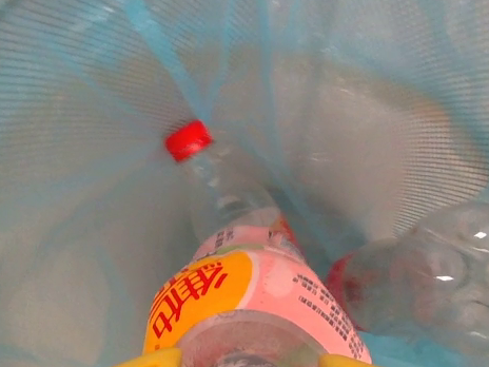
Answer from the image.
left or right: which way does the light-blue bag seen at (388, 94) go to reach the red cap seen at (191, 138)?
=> left
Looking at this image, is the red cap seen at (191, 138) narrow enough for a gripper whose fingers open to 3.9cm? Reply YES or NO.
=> YES
